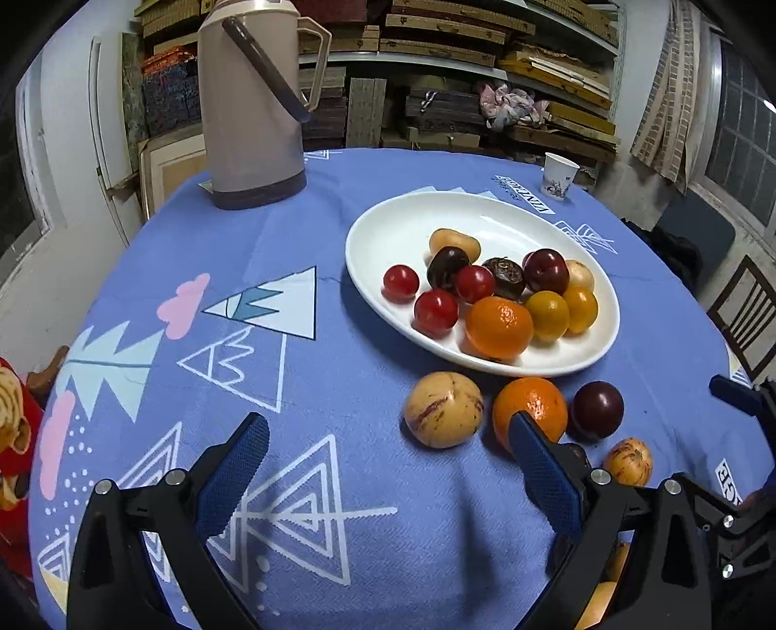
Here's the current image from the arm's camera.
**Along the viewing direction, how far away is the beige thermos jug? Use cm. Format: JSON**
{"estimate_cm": 27.1}

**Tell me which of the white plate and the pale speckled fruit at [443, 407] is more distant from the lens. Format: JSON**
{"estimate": "white plate"}

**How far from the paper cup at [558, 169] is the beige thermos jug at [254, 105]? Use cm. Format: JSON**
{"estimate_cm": 51.6}

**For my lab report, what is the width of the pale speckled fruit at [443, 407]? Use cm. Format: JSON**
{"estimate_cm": 4.3}

